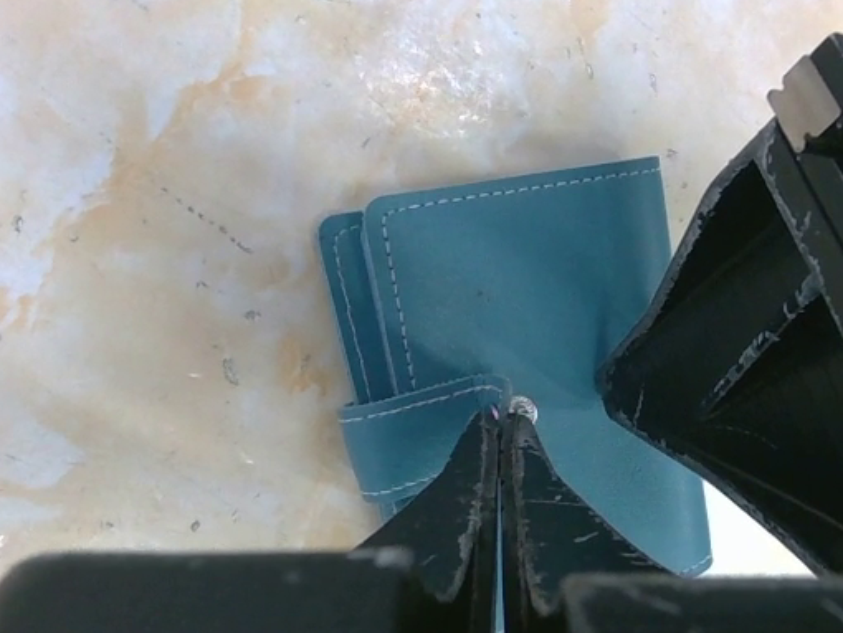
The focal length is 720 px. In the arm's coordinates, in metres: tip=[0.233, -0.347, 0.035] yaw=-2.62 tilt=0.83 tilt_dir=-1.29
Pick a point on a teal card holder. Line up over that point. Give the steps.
Teal card holder: at (516, 298)
Going straight down, the gripper lands at: (475, 411)
Error right in the image ≈ 0.007 m
Error up in the image ≈ 0.027 m
Image right, in the arm's axes = (cos(yaw), sin(yaw)) = (cos(-2.62), sin(-2.62)) = (-0.867, -0.498)
Image up, in the arm's axes = (-sin(yaw), cos(yaw)) = (0.498, -0.867)
Move = error right × image right + error up × image up = 0.007 × (-0.867, -0.498) + 0.027 × (0.498, -0.867) = (0.007, -0.027) m
Goal = tip + move = (0.233, -0.347) + (0.007, -0.027) = (0.240, -0.374) m
Distance to move = √(0.007² + (-0.027)²) = 0.028 m
Lined up to begin with (within 0.02 m)? 0.028 ≥ 0.02, so no
